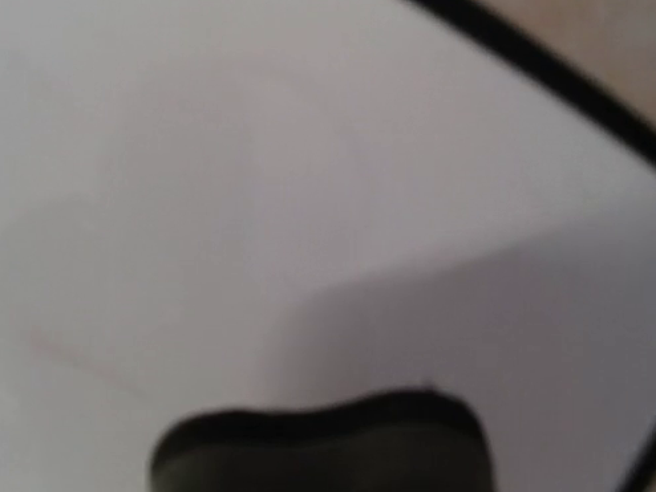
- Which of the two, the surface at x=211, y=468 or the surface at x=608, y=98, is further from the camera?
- The surface at x=608, y=98 lies farther out.
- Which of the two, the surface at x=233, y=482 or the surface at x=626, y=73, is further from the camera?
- The surface at x=626, y=73 lies farther out.
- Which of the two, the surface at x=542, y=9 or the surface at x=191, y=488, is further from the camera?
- The surface at x=542, y=9 lies farther out.
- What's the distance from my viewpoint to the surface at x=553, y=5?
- Close to 220 mm.
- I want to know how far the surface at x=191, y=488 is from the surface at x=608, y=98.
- Roughly 172 mm.
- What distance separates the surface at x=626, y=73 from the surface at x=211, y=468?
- That's roughly 175 mm.
